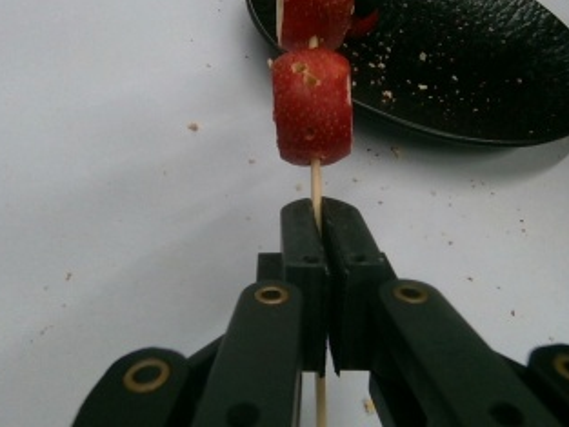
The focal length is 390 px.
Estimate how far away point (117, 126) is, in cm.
17.4
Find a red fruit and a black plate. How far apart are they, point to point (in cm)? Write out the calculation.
Red fruit: pixel (309, 71), depth ≈ 9.0 cm
Black plate: pixel (473, 69), depth ≈ 23.0 cm
Gap across the image ≈ 12.1 cm
Depth gap = 23.0 − 9.0 = 14.0 cm
Distance = √(gap across the image² + depth gap²) = √(12.1² + 14.0²) = 18.5 cm
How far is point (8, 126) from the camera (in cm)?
16.4
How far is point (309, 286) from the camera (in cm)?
7.8
